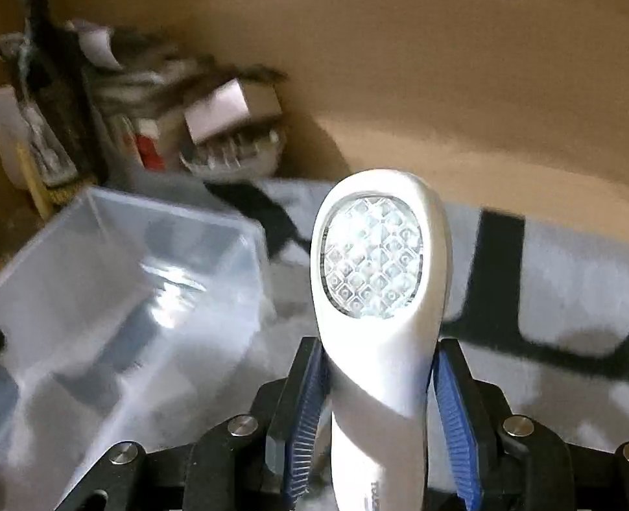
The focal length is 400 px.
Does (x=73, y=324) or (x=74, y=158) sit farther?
(x=74, y=158)

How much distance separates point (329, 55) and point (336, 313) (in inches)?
12.92

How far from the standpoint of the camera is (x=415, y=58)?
329 millimetres

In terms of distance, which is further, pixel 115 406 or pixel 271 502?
pixel 115 406

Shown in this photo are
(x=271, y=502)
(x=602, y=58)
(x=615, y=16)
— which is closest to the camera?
(x=271, y=502)

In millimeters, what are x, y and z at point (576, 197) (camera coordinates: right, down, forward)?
(263, -60, 339)

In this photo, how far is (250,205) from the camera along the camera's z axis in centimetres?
36.8

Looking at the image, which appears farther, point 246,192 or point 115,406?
point 246,192

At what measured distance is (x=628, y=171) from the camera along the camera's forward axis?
0.296 meters

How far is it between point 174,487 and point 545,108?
1.252 feet

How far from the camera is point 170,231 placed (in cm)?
26.3

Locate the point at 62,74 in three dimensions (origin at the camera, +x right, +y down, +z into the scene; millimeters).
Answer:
(-238, -161, 285)

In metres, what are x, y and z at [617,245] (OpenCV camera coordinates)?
(0.260, -0.009, 0.274)

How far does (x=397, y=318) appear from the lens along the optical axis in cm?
10.4

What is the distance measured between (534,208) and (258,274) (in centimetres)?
29.5

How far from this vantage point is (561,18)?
0.246 metres

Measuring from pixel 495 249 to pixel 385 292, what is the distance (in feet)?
0.769

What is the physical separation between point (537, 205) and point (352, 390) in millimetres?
348

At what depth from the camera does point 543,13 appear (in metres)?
0.252

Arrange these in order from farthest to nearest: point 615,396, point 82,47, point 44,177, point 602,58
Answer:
point 44,177 > point 82,47 > point 602,58 > point 615,396

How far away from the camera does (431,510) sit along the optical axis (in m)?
0.168

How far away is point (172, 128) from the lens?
376 millimetres

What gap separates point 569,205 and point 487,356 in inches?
8.70
